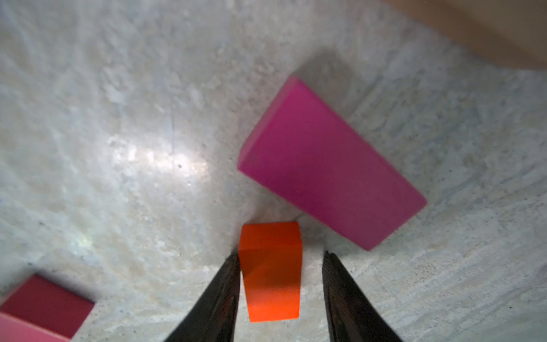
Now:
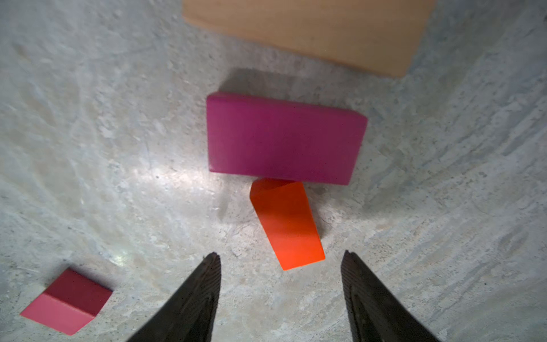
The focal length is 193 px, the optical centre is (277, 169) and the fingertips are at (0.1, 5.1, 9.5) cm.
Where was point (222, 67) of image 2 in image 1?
[305, 21]
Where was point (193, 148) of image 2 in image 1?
[237, 132]
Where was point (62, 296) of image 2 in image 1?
[27, 313]
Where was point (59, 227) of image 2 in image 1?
[27, 222]
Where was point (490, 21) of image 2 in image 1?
out of view
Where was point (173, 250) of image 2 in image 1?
[183, 259]
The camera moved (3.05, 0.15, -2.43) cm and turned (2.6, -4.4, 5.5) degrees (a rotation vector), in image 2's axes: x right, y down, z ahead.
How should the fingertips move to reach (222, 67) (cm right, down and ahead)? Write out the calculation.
Same point in image 1: (305, 21)
Lens distortion: small
Without the rotation = (305, 21) rotated by (-2.6, 4.4, -5.5) degrees = (305, 30)
Disparity in x = 305 − 222 = 83 px
Pixels from centre = 305 − 277 = 28 px
Depth = (focal length × move right − pixels from centre × move ahead) ÷ disparity = (193 × 3.05 − 28 × (-2.43)) ÷ 83 = (588.65 − (-68.04)) ÷ 83 = 656.69 ÷ 83 = 7.9 cm
Right of the camera ≈ -2.3 cm
Down from the camera ≈ -3.9 cm
From the fingertips = (right, down, depth) − fingertips = (-2.3, -3.9, 7.9) − (0.1, 5.1, 9.5) = (-2.4, -9.0, -1.6) cm
Would the fingertips close on that exact spot? no
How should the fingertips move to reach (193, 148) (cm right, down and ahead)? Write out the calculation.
Same point in image 1: (237, 132)
Lens distortion: small
Without the rotation = (237, 132) rotated by (-2.6, 4.4, -5.5) degrees = (250, 145)
Disparity in x = 250 − 193 = 57 px
Pixels from centre = 250 − 277 = -27 px
Depth = (focal length × move right − pixels from centre × move ahead) ÷ disparity = (193 × 3.05 − (-27) × (-2.43)) ÷ 57 = (588.65 − 65.61) ÷ 57 = 523.04 ÷ 57 = 9.2 cm
Right of the camera = (x − centre x) × depth ÷ focal length = (193 − 277) × 9.2 ÷ 193 = -4.0 cm
Down from the camera = (y − centre y) × depth ÷ focal length = (148 − 169) × 9.2 ÷ 193 = -1.0 cm
From the fingertips = (right, down, depth) − fingertips = (-4.0, -1.0, 9.2) − (0.1, 5.1, 9.5) = (-4.1, -6.1, -0.3) cm
Would the fingertips close on that exact spot? no
